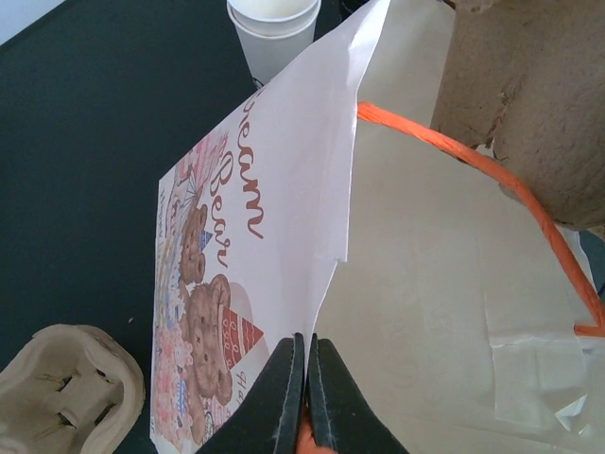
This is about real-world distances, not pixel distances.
What's the spatial distance between point (353, 383) and point (216, 177)?

4.7 inches

What's the spatial distance between point (400, 197) and point (172, 134)?

10.3 inches

What's the spatial distance between point (533, 301) and point (85, 149)?

19.2 inches

